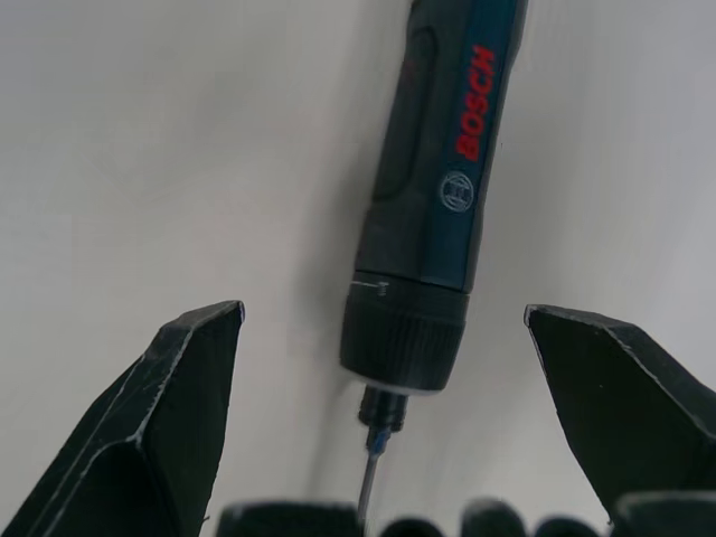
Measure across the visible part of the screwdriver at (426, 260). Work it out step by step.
Real span ≈ 3.3 cm
Endpoints: (358, 246), (474, 271)
Span in the image = sqrt((474 - 358)^2 + (271 - 246)^2) = 119 px
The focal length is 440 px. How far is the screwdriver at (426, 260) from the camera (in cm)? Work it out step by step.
Distance = focal length * real span / span in the image = 440 * 3.3 / 119 = 12.2 cm
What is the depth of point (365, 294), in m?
0.118
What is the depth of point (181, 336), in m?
0.072
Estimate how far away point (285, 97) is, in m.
0.134
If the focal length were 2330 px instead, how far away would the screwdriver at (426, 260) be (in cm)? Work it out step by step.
Distance = focal length * real span / span in the image = 2330 * 3.3 / 119 = 64.6 cm
